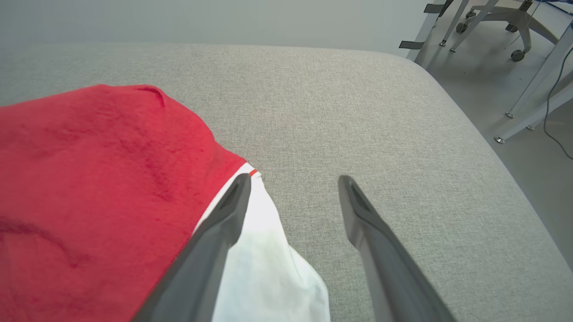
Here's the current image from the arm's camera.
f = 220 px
From this vantage point, how far off is the spot at pixel <108, 130>, in centimetres? Roughly is fine. -> 15 cm
The spot at pixel <183, 261> vs the spot at pixel <301, 221>: is the first one nearer the camera? (Y/N) -> Y
how much further is the spot at pixel <438, 126> than the spot at pixel <81, 242> from the cam
Report lengths in centimetres. Roughly is fine. -> 15 cm
What's the distance from my viewpoint to the spot at pixel <460, 134>, in centimetres? Roughly is fine. -> 28 cm
Does the spot at pixel <179, 204> fall at a range of less than 8.6 cm from the camera? (Y/N) -> N
